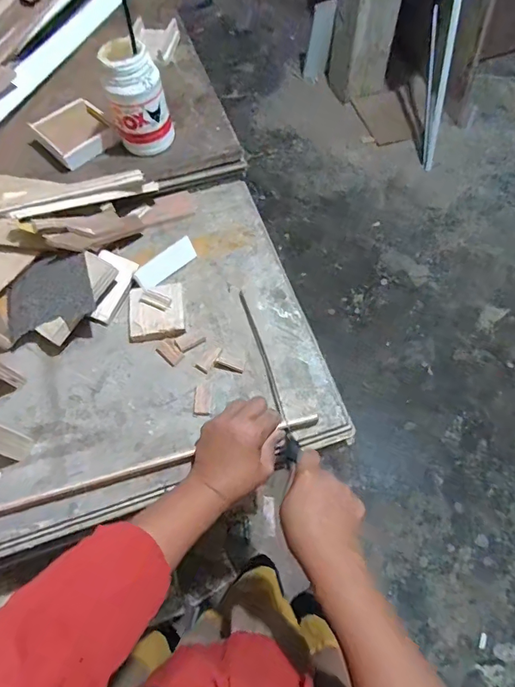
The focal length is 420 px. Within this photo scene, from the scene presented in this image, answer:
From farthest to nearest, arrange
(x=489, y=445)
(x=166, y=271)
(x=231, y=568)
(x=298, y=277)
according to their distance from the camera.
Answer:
1. (x=298, y=277)
2. (x=489, y=445)
3. (x=231, y=568)
4. (x=166, y=271)

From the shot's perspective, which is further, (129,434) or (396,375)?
(396,375)

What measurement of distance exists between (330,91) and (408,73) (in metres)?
0.384

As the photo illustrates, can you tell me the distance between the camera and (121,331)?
1.876 ft

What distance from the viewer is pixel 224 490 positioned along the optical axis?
0.427 m

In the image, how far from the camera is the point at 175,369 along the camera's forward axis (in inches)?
21.50

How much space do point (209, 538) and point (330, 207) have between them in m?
1.347

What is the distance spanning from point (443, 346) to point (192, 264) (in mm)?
1195

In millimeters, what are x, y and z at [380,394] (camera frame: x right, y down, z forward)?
(418, 173, 1443)

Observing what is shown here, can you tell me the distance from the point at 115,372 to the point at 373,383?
1.093 m

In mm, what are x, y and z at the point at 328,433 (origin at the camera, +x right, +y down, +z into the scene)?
(86, 108, 510)

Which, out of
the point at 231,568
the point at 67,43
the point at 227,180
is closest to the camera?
the point at 227,180

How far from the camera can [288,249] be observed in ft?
5.444

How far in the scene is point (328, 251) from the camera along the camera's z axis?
1.660 m

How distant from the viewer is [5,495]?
0.484 m

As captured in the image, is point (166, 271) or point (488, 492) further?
point (488, 492)

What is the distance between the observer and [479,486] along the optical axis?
1.257 meters

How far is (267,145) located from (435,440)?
4.837ft

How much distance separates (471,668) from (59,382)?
1.220m

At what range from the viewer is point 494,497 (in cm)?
124.5

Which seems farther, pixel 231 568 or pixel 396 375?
pixel 396 375

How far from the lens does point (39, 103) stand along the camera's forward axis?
0.736 metres

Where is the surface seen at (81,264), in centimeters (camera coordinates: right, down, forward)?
(-23.6, -10.6, 56.9)
